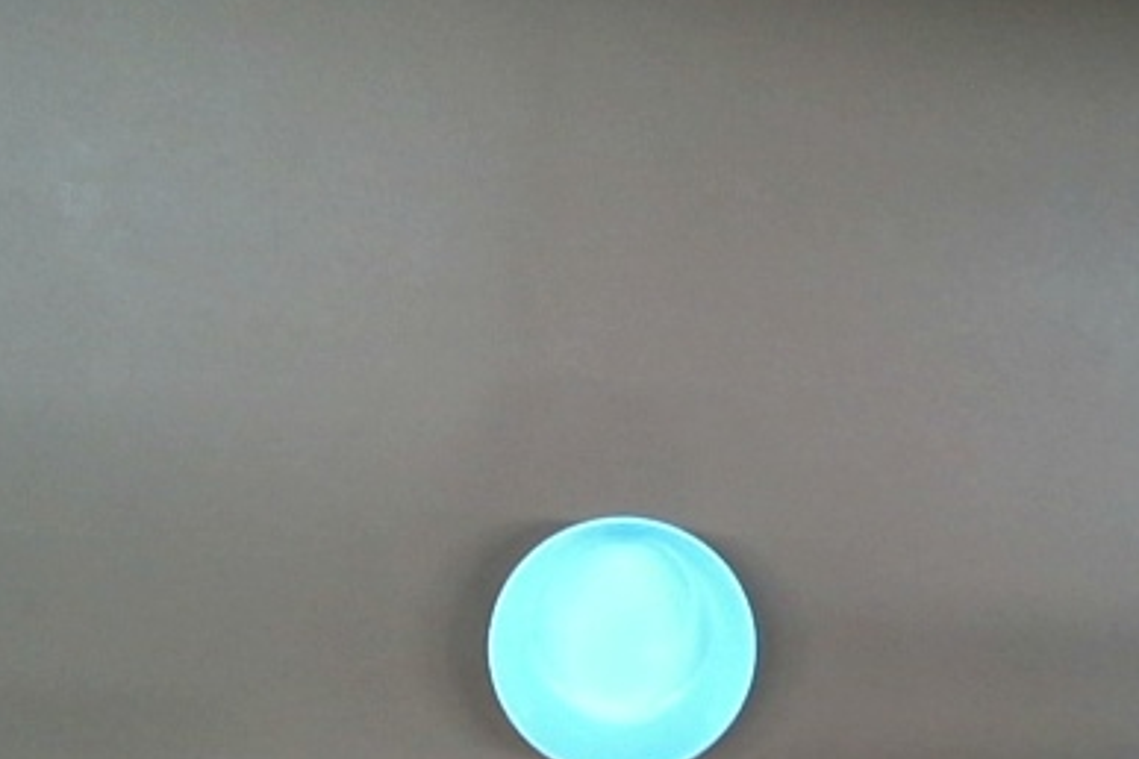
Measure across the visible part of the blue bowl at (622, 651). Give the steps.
Actual size ≈ 12.4 cm
Edge pixels: (487, 648), (757, 648)
Size in the image = 757 - 487 = 270 px
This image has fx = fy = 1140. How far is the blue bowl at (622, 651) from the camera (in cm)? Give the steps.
Depth = focal length · actual size / size in the image = 1140 · 12.4 / 270 = 52.4 cm
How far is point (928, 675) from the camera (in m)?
0.57
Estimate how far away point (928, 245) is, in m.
0.54
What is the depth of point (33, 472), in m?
0.52
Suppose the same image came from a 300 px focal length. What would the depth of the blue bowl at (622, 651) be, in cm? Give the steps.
Depth = focal length · actual size / size in the image = 300 · 12.4 / 270 = 13.8 cm
